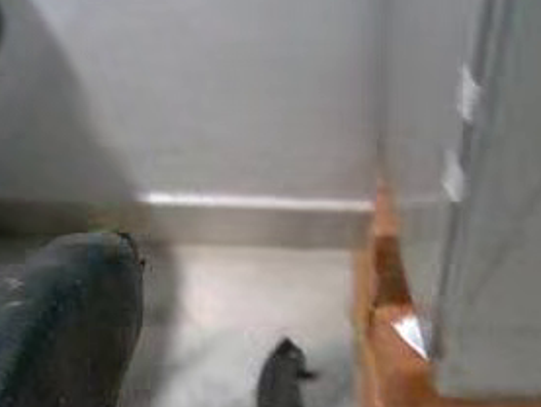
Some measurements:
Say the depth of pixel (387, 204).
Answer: 102 cm
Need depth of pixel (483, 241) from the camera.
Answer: 63 cm
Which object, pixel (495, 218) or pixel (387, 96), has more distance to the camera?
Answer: pixel (387, 96)
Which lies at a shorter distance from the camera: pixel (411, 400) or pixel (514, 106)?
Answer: pixel (514, 106)
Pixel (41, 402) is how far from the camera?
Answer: 7 cm
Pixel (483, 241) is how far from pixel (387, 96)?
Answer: 44 cm
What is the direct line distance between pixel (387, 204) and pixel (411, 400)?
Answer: 27 cm
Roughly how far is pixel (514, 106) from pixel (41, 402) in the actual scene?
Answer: 52 cm
